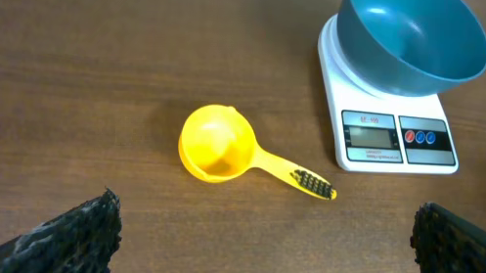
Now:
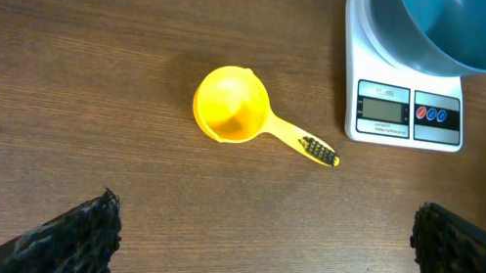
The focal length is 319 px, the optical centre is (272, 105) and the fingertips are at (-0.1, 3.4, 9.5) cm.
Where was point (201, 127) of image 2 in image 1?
[188, 168]
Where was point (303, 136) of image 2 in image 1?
[295, 169]
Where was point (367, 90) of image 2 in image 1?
[351, 119]
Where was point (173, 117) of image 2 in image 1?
[159, 164]
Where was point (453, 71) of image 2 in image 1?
[429, 88]
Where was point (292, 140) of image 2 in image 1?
[284, 174]
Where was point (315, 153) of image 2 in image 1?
[309, 186]
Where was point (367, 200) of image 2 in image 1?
[373, 233]
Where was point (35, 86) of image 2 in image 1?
[16, 145]
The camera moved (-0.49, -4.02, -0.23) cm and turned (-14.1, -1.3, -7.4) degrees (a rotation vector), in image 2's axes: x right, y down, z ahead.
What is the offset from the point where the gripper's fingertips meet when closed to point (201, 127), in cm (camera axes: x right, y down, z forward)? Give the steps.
Match in image 1: (188, 168)
Lens distortion: small
Corrected for the turn = (188, 168) rotated by (14.1, 1.3, 7.4) degrees = (195, 78)
Shift in y = 78 − 127 = -49 px
Pixels from centre = 78 − 105 = -27 px
Depth = (focal length × move down − pixels from centre × move ahead) / shift = (319 × (-4.02) − (-27) × (-0.23)) / (-49) = (-1282.38 − 6.21) / (-49) = -1288.59 / (-49) = 26.3 cm
Right of the camera = (x − centre x) × depth / focal length = (201 − 272) × 26.3 / 319 = -5.9 cm
Down from the camera = (y − centre y) × depth / focal length = (127 − 105) × 26.3 / 319 = 1.8 cm
Offset = (right, down, depth) − fingertips = (-5.9, 1.8, 26.3) − (-0.1, 3.4, 9.5) = (-5.8, -1.6, 16.8) cm
Between the fingers? no
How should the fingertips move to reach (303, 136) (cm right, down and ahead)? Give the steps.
Match in image 1: (295, 169)
Lens distortion: small
Corrected for the turn = (295, 169) rotated by (14.1, 1.3, 7.4) degrees = (299, 93)
Shift in y = 93 − 136 = -43 px
Pixels from centre = 93 − 105 = -12 px
Depth = (focal length × move down − pixels from centre × move ahead) / shift = (319 × (-4.02) − (-12) × (-0.23)) / (-43) = (-1282.38 − 2.76) / (-43) = -1285.14 / (-43) = 29.9 cm
Right of the camera = (x − centre x) × depth / focal length = (303 − 272) × 29.9 / 319 = 2.9 cm
Down from the camera = (y − centre y) × depth / focal length = (136 − 105) × 29.9 / 319 = 2.9 cm
Offset = (right, down, depth) − fingertips = (2.9, 2.9, 29.9) − (-0.1, 3.4, 9.5) = (3.0, -0.5, 20.4) cm
Between the fingers? no
